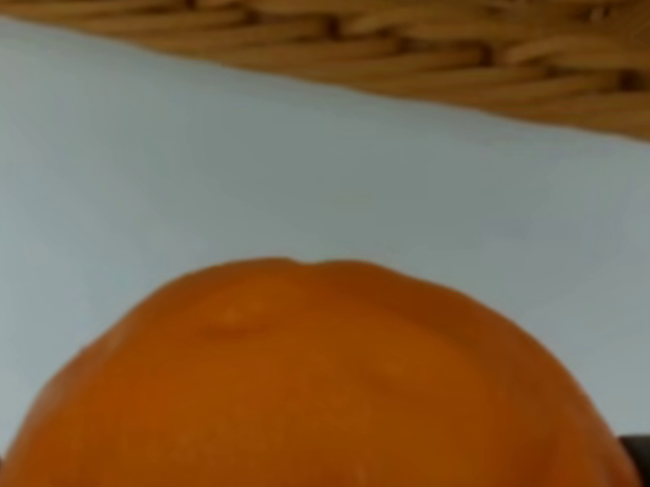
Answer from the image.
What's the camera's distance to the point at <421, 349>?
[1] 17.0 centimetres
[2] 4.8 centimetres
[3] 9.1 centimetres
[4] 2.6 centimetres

[3]

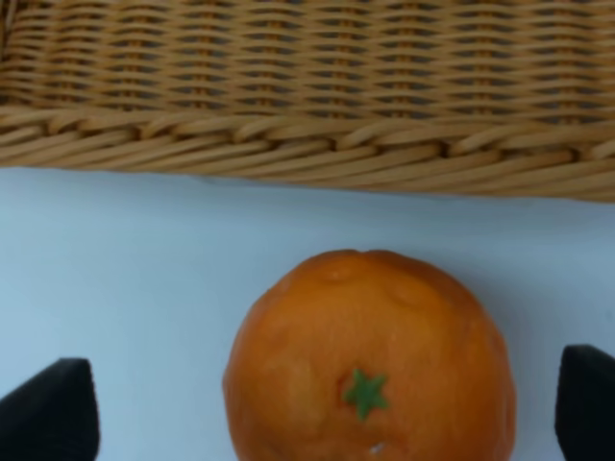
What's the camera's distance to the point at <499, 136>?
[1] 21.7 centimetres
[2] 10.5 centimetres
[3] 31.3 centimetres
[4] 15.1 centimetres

[4]

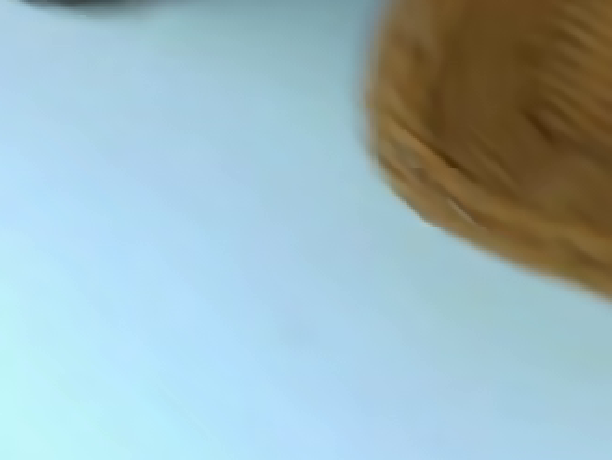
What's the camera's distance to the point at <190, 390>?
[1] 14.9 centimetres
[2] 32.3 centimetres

[2]

